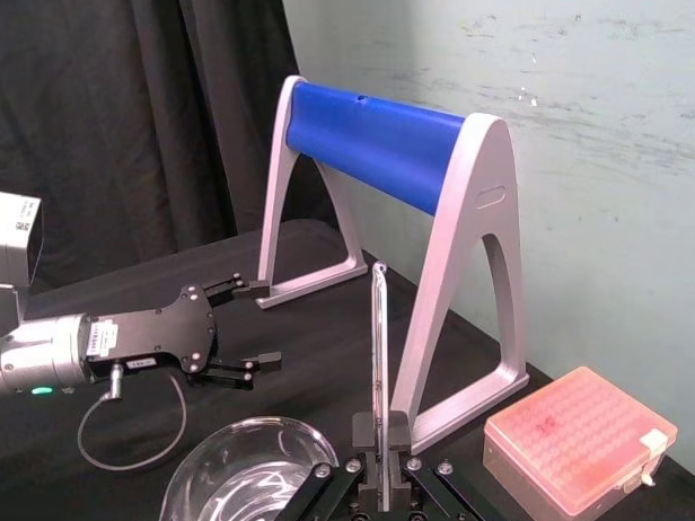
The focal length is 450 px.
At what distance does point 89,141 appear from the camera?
1055mm

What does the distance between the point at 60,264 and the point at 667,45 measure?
4.378 ft

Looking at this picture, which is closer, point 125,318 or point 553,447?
point 553,447

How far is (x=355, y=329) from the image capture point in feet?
1.767

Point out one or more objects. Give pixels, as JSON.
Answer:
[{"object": "thermometer", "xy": [379, 327]}]

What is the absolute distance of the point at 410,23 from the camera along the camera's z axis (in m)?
0.843

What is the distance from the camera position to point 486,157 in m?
0.281

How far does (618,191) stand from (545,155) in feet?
0.407

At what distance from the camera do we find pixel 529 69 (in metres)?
0.657

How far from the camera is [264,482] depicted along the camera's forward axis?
0.273m

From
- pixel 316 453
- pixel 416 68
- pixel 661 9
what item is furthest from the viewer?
pixel 416 68

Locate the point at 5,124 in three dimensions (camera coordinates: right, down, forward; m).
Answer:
(-0.780, -0.310, 1.017)

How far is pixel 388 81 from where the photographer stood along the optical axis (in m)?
0.953

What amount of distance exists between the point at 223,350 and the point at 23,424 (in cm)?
20.6

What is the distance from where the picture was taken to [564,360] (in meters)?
0.778

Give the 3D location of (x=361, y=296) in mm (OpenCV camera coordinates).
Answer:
(19, 48, 599)

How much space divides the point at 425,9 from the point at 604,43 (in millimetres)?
352

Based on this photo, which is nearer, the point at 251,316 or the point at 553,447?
the point at 553,447
